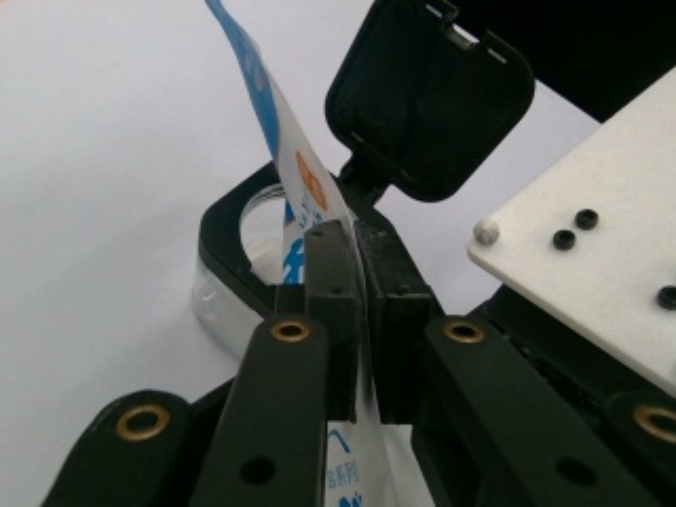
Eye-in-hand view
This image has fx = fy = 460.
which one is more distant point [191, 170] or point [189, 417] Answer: point [191, 170]
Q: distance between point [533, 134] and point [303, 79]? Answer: approx. 8.8 inches
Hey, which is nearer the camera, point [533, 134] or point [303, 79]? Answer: point [303, 79]
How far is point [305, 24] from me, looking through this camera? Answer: approx. 16.5 inches
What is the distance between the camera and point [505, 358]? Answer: approx. 2.7 inches
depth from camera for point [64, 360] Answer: approx. 8.3 inches
